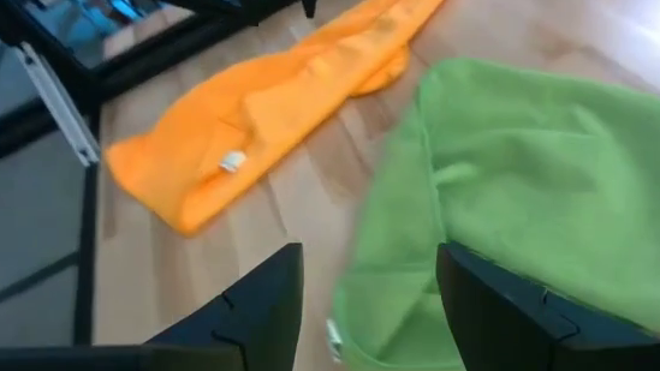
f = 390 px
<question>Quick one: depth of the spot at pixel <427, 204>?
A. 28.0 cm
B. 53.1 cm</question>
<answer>A. 28.0 cm</answer>
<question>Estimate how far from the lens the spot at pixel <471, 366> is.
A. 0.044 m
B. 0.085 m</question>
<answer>B. 0.085 m</answer>
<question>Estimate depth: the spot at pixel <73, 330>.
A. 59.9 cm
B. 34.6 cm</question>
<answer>B. 34.6 cm</answer>
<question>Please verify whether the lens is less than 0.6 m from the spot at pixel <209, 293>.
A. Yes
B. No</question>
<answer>A. Yes</answer>
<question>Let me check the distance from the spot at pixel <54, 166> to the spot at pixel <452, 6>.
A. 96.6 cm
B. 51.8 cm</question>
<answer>B. 51.8 cm</answer>
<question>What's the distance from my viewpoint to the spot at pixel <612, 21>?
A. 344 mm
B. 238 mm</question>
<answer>A. 344 mm</answer>
